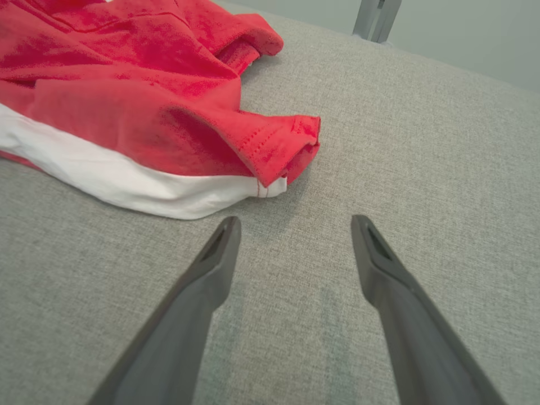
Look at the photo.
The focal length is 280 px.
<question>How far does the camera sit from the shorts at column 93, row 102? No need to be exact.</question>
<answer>Approximately 15 cm.</answer>
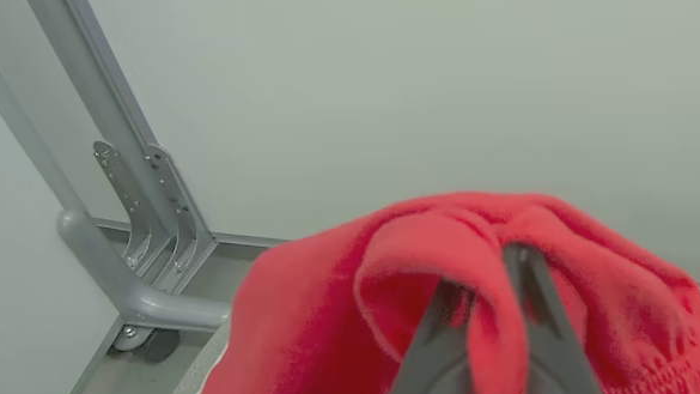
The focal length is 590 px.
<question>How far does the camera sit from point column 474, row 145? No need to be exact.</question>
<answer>Approximately 67 cm.</answer>
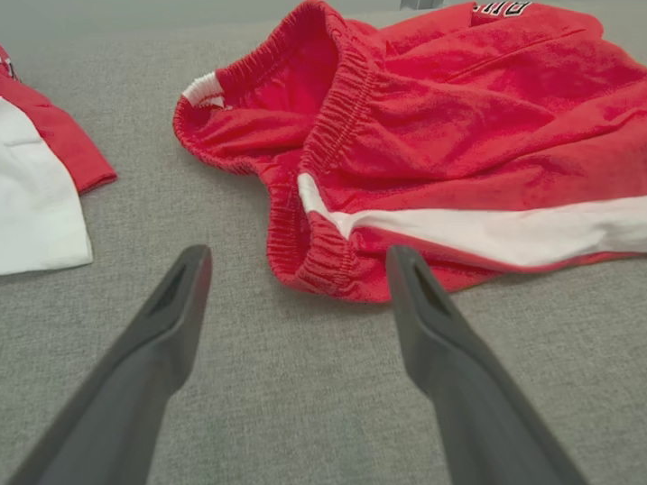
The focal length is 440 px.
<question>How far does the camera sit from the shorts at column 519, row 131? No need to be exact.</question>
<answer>Approximately 23 cm.</answer>
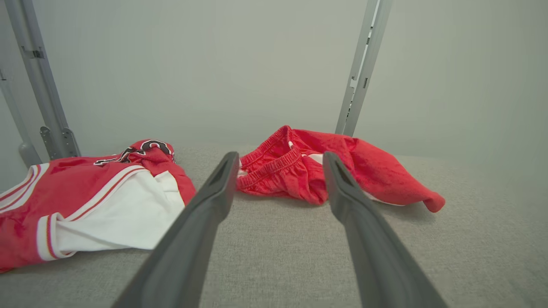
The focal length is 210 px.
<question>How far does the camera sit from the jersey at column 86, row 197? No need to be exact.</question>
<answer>Approximately 24 cm.</answer>
